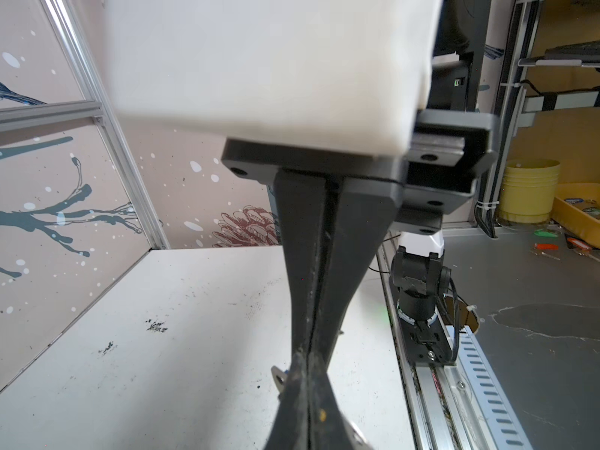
estimated depth of the point at (519, 286) - 50.9cm
the point at (71, 227) depth - 64.4cm
measured depth of the point at (500, 56) - 53.3cm
the point at (127, 130) distance to camera - 72.7cm
depth reading for the point at (459, 422) - 34.0cm
